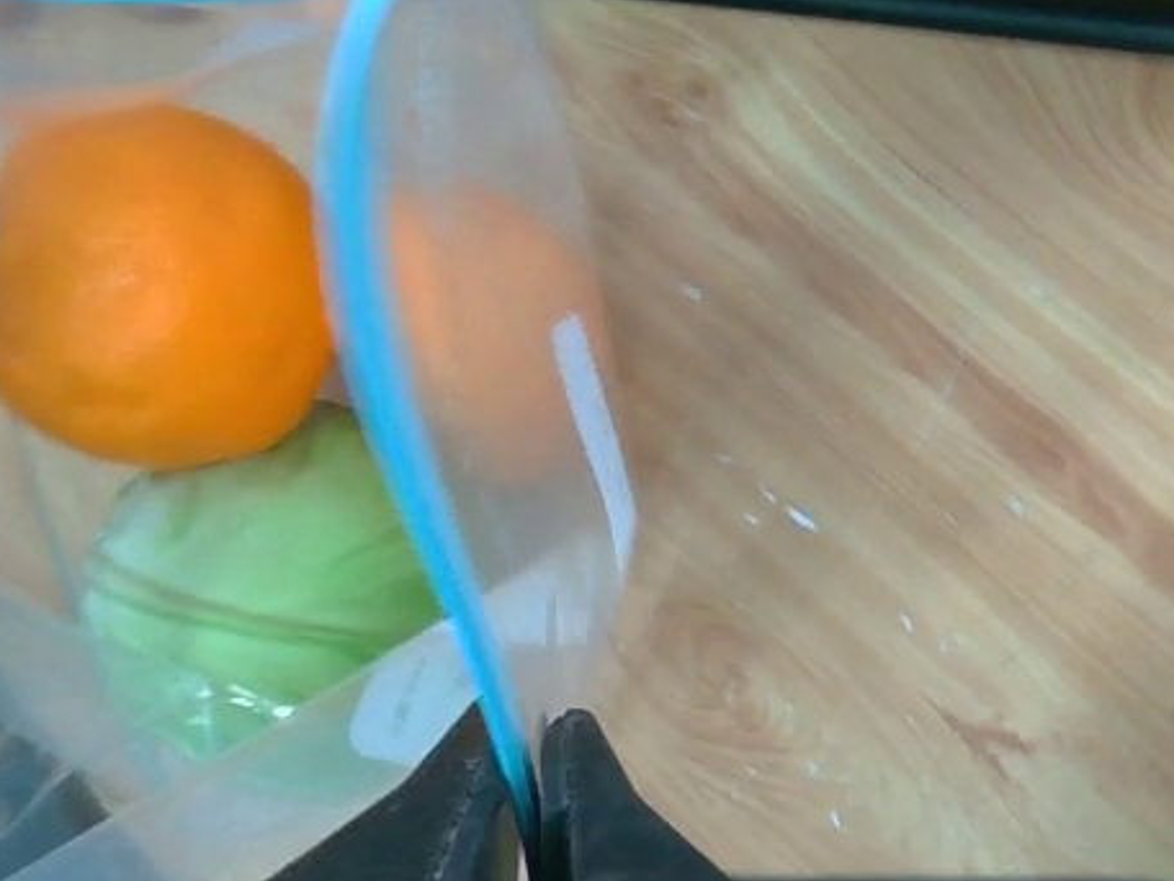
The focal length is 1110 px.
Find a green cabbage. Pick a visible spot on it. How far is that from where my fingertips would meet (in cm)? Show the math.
Where the fingertips would meet: pixel (531, 722), depth ≈ 14.9 cm
Green cabbage: pixel (256, 583), depth ≈ 24.3 cm
Forward = object depth - fingertip depth = 24.3 - 14.9 = 9.4 cm
Right of the fingertips ≈ -6.4 cm
Down from the fingertips ≈ -1.9 cm
Straight-line distance = √(forward² + right² + down²) = √(9.4² + (-6.4)² + (-1.9)²) = 11.5 cm
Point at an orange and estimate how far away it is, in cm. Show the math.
Location: (150, 325)
Edges: (117, 110), (172, 466)
Span in the image = √((172 - 117)² + (466 - 110)²) = 360 px
Actual span ≈ 7.0 cm
Depth = focal length × actual span / span in the image = 1110 × 7.0 / 360 = 21.6 cm
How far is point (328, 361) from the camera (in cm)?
24.0
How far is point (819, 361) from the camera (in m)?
0.30
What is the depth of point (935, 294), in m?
0.29
